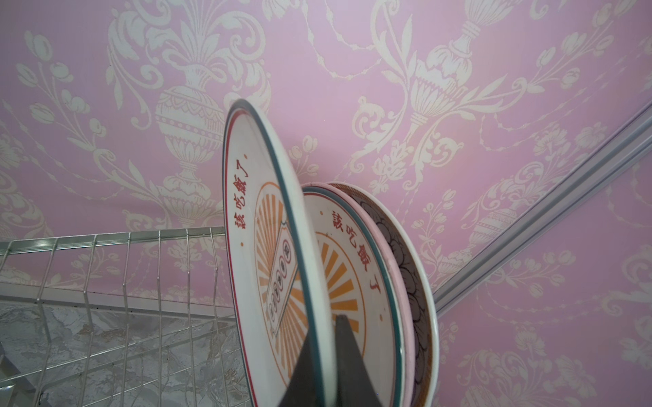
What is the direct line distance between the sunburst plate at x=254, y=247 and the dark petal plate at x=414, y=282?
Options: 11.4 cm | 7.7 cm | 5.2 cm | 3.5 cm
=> 11.4 cm
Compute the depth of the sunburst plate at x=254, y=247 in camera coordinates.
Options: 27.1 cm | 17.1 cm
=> 17.1 cm
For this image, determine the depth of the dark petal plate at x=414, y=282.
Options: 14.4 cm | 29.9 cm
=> 14.4 cm
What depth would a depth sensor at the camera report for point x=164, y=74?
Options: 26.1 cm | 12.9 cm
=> 26.1 cm
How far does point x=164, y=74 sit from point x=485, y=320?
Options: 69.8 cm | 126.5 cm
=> 69.8 cm
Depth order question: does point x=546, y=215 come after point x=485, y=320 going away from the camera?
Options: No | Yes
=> No
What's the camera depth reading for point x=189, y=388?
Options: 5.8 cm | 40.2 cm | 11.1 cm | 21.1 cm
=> 40.2 cm
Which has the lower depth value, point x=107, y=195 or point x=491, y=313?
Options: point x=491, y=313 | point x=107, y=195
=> point x=107, y=195
